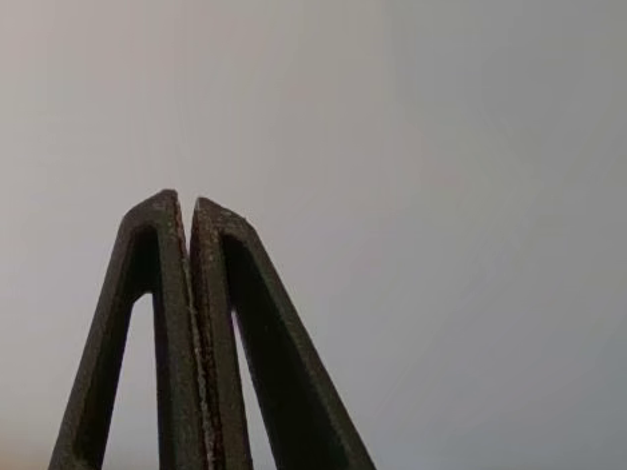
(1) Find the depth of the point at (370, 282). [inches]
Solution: 28.0in
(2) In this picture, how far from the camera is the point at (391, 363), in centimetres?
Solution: 77.2cm
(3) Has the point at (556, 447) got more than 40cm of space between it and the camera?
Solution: yes
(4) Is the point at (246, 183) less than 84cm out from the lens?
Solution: yes
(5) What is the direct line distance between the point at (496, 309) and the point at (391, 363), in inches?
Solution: 3.9in
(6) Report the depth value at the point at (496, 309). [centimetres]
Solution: 74.5cm
